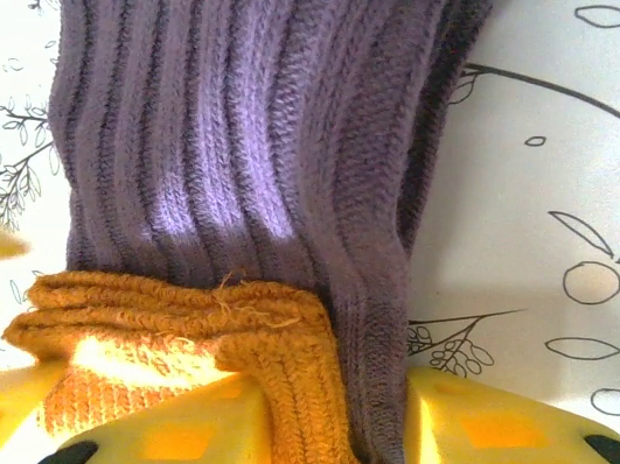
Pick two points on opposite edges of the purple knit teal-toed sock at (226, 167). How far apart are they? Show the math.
Physical span ≈ 7.4 cm
Edge pixels: (53, 132), (420, 208)
Apparent span = √((420 - 53)² + (208 - 132)²) = 375 px
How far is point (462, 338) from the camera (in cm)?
8.6
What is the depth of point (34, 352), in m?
0.102
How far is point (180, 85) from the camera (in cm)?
7.8
